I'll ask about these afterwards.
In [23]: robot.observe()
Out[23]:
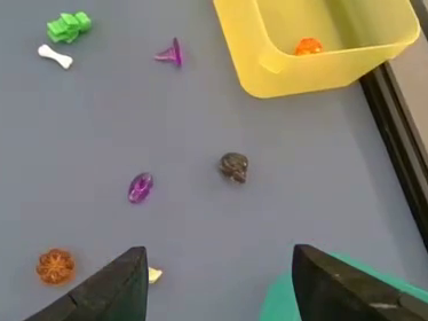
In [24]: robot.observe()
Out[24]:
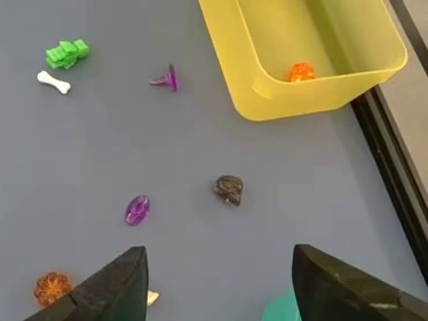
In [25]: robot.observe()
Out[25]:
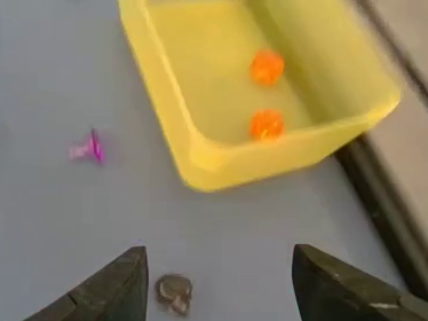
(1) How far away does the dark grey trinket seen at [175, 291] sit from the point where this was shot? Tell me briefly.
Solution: 20.9 cm, roughly.
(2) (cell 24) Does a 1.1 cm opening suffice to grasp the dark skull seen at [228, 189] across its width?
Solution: no
